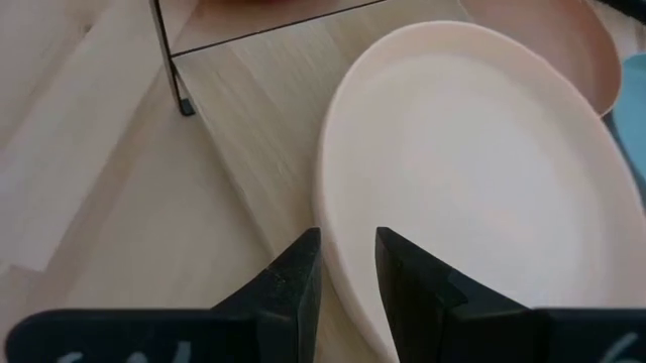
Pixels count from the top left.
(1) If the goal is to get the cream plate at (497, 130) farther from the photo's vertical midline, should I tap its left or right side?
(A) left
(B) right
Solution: (A) left
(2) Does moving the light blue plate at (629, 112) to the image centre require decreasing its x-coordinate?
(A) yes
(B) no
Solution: (A) yes
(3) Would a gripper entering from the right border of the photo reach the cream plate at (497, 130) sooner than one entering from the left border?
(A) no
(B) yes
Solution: (B) yes
